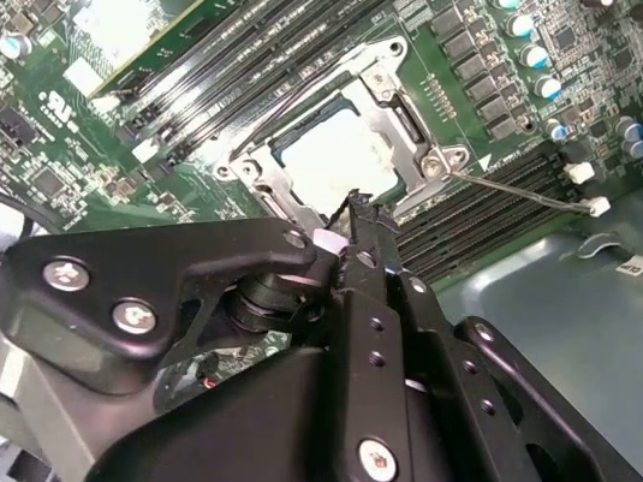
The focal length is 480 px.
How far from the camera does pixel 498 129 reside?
0.670ft

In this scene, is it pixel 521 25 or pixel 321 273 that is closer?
pixel 321 273

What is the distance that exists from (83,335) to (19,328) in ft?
0.033

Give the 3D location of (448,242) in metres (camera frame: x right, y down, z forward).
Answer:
(0.064, 0.001, 0.238)

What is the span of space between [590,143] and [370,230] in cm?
13.2

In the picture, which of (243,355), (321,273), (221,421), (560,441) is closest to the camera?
(221,421)

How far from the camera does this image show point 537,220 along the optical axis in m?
0.231

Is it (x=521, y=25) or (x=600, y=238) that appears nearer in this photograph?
(x=521, y=25)

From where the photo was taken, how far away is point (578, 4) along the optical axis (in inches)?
7.30

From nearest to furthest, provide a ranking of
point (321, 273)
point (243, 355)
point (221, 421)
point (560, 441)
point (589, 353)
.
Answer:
point (221, 421)
point (560, 441)
point (321, 273)
point (589, 353)
point (243, 355)

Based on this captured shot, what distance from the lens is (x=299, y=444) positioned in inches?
2.63

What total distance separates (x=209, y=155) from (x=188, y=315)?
0.464ft

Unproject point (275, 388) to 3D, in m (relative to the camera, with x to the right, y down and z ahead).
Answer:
(-0.007, 0.023, 0.074)

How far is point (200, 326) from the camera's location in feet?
0.317

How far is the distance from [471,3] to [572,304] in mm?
131

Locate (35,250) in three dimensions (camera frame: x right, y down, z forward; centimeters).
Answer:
(-4.2, 0.1, 7.1)

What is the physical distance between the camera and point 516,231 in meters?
0.234

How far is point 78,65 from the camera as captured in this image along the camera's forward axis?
0.203 m

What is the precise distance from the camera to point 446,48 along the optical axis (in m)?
0.190

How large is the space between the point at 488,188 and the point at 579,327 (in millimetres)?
73

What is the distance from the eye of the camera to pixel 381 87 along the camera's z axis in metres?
0.198

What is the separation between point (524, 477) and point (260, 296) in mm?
62
